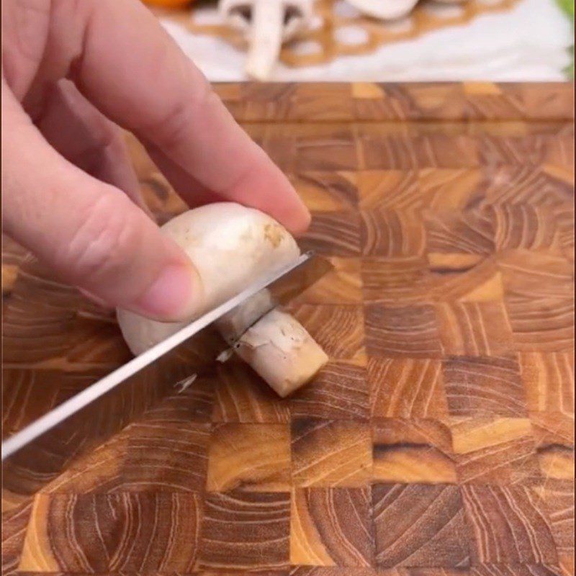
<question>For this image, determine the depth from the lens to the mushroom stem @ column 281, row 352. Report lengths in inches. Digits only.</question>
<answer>11.2</answer>
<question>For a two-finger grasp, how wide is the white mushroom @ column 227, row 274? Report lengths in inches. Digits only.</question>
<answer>1.9</answer>
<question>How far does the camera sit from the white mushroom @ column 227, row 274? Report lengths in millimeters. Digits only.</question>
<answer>275</answer>
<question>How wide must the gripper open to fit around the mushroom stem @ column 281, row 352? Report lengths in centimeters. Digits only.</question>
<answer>1.7</answer>
